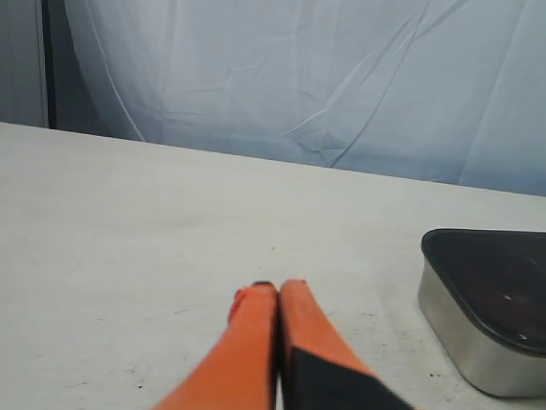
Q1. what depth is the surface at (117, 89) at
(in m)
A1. 0.717 m

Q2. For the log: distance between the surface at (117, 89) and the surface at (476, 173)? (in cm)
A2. 58.8 cm

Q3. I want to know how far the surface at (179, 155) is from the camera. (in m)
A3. 0.669 m

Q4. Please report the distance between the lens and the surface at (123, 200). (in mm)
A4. 537 mm

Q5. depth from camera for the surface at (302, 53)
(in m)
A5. 0.675 m

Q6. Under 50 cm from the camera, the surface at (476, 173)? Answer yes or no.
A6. no

